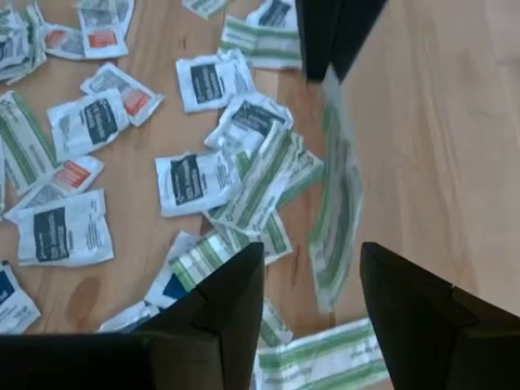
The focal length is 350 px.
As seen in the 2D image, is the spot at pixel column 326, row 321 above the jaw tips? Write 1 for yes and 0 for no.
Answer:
0.
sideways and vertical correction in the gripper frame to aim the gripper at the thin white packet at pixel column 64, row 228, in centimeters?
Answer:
The gripper should go 15.4 cm left and 4.4 cm down.
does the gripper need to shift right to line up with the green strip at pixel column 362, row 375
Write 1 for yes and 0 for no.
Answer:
1
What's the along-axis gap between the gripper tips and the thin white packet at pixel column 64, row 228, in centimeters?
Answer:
Something like 10.9 cm.
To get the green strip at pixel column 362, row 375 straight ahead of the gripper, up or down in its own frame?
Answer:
To aim directly at the green strip at pixel column 362, row 375, the end effector must shift, in its own frame, down.
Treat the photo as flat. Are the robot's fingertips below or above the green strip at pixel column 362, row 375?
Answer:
In the photo, the robot's fingertips are above the green strip at pixel column 362, row 375.
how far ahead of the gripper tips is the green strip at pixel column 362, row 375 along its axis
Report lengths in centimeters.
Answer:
Close to 5.3 cm.
